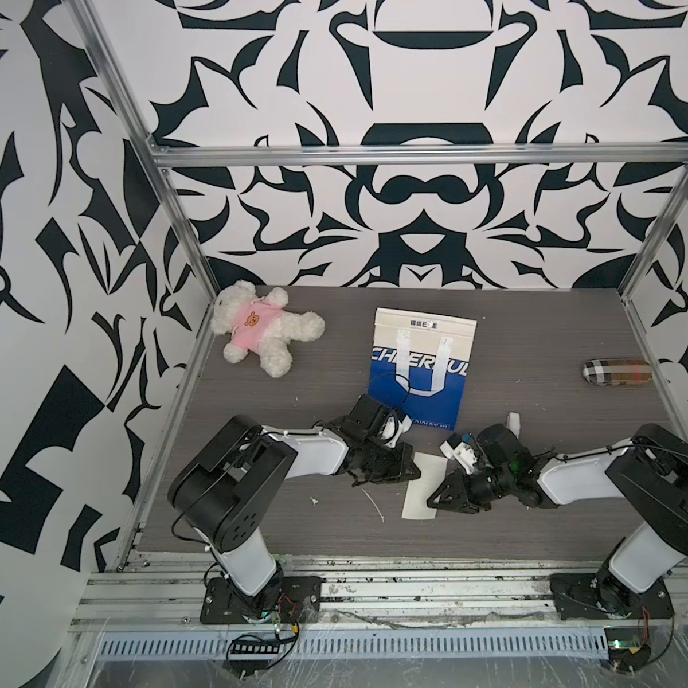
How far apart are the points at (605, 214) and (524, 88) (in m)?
0.399
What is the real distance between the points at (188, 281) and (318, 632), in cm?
87.1
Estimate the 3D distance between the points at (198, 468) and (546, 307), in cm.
101.7
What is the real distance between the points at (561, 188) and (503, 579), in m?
0.846
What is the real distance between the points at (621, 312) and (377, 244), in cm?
69.9
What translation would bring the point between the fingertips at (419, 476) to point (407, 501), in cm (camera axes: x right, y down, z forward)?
-2.5, 4.0, -3.1
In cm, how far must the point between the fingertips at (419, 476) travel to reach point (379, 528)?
12.7
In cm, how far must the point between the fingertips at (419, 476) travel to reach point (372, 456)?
15.2
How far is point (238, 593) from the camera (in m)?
0.617
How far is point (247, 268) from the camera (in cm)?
120.3
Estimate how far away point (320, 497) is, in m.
0.872
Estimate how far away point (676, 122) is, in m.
0.912
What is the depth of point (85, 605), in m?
0.759
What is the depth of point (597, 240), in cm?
114.7
